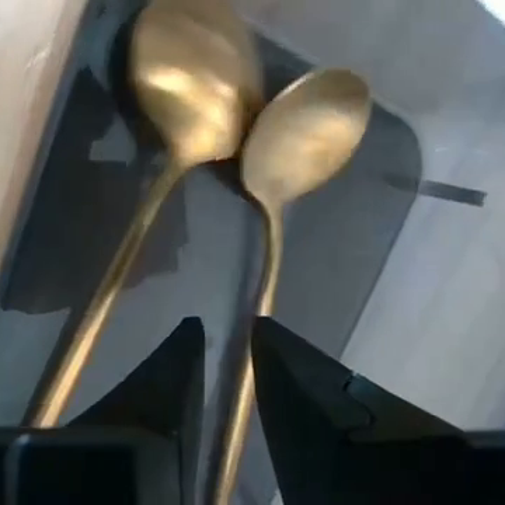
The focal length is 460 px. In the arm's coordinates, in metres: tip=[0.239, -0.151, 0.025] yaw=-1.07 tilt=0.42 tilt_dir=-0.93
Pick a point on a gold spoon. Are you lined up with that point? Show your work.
Gold spoon: at (303, 139)
Spot straight below the gripper: (174, 280)
Offset right in the image ≈ 0.031 m
Offset up in the image ≈ 0.044 m
Image right, in the arm's axes = (cos(yaw), sin(yaw)) = (cos(-1.07), sin(-1.07)) = (0.480, -0.877)
Image up, in the arm's axes = (-sin(yaw), cos(yaw)) = (0.877, 0.480)
Move = offset right × image right + offset up × image up = 0.031 × (0.480, -0.877) + 0.044 × (0.877, 0.480) = (0.053, -0.006) m
New position = tip + move = (0.239, -0.151) + (0.053, -0.006) = (0.292, -0.157) m
Length of the move = √(0.053² + (-0.006)²) = 0.053 m
Lined up (within 0.02 m)? 0.053 ≥ 0.02, so no
